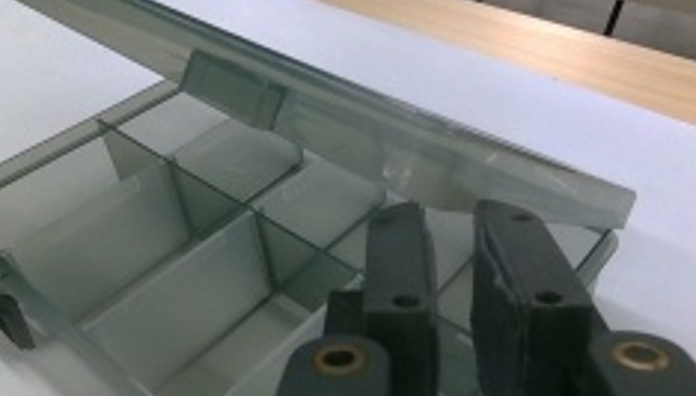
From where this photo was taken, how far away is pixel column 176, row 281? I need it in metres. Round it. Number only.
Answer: 0.20
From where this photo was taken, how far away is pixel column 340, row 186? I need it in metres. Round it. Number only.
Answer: 0.25
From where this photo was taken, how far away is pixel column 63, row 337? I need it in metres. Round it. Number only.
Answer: 0.19
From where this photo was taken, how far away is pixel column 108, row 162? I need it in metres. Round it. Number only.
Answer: 0.28
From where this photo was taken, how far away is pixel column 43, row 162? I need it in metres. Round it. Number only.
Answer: 0.26
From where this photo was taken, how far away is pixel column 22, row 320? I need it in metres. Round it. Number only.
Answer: 0.22
